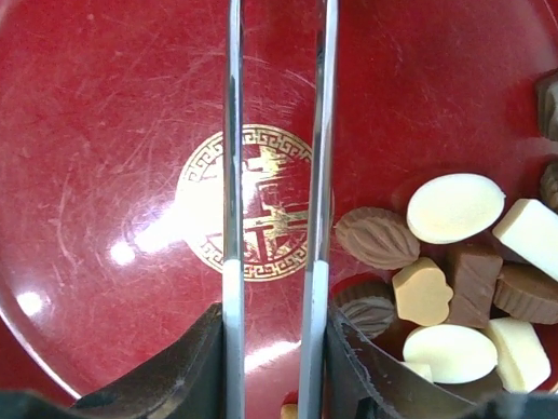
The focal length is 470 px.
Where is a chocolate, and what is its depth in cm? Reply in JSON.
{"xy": [534, 299], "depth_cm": 18.9}
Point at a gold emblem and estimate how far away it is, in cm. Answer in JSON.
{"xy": [277, 153], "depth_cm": 20.1}
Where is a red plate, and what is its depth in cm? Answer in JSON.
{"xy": [83, 130], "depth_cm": 20.4}
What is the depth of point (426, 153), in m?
0.197
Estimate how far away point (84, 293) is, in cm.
22.6
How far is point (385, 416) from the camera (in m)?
0.065
